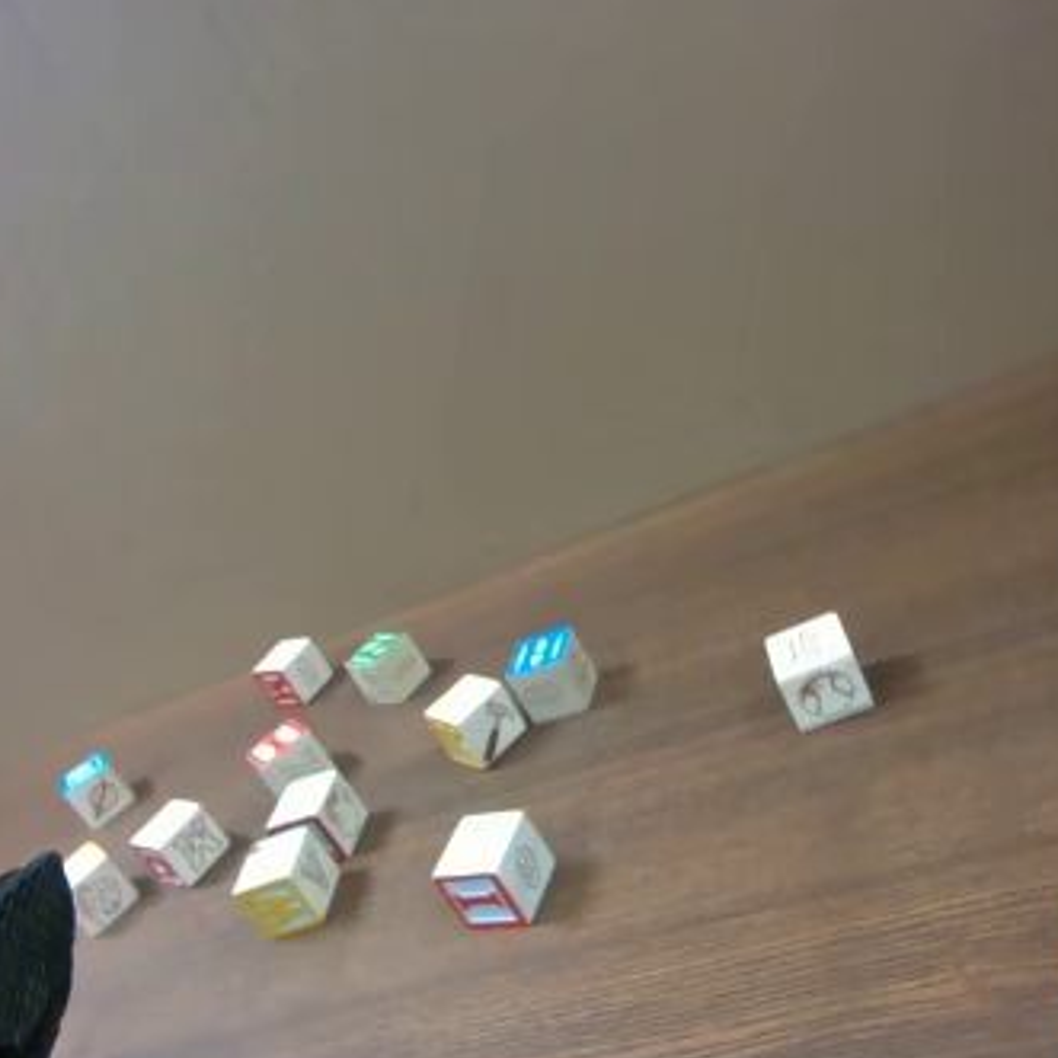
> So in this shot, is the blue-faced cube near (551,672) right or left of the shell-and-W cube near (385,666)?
right
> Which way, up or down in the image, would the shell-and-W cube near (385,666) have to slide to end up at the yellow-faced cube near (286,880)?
down
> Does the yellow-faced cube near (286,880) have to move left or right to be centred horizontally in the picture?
right
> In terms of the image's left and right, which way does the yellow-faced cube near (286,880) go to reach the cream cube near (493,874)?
right
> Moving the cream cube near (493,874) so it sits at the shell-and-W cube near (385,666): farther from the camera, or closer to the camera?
farther
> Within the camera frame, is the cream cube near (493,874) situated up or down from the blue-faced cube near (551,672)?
down
